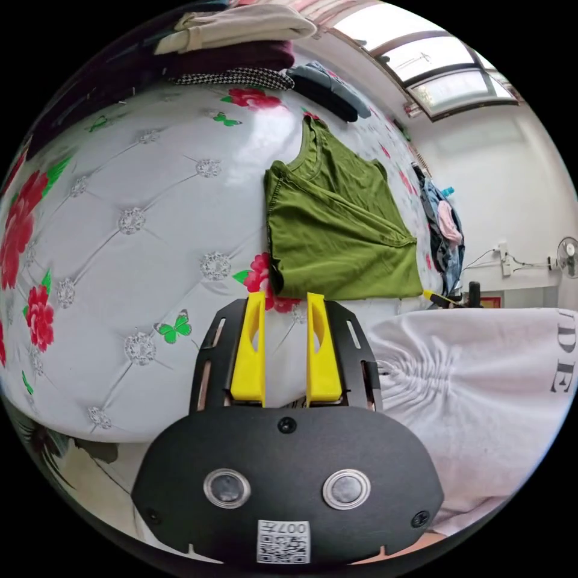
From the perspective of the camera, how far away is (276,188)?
0.706 ft

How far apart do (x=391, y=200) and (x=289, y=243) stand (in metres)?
0.431

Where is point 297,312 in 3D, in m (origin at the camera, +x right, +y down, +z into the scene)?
(0.009, 0.026, 0.226)

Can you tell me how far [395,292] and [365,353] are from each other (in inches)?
13.53

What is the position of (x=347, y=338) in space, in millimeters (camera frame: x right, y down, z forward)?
(31, 24, 86)

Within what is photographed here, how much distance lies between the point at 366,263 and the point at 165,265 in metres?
0.308

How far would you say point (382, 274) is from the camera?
1.098ft

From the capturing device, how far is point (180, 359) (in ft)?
0.477

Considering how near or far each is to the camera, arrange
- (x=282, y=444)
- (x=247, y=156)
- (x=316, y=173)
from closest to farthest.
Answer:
(x=282, y=444) → (x=247, y=156) → (x=316, y=173)

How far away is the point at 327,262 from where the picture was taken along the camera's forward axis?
0.812 ft

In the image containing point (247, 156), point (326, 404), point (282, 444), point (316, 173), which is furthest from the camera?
point (316, 173)

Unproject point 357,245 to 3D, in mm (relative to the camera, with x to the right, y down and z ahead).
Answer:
(128, -89, 297)

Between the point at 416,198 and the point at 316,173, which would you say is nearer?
the point at 316,173

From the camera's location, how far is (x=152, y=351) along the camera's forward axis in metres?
0.131

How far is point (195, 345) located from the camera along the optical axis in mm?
157

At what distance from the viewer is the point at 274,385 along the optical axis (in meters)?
0.197

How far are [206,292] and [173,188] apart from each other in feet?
0.448

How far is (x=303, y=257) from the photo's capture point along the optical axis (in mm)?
235

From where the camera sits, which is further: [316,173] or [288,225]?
[316,173]

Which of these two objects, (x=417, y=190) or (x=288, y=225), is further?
(x=417, y=190)

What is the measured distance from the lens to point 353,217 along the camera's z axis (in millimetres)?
300

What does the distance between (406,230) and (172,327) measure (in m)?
0.632

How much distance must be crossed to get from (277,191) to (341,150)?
272 mm
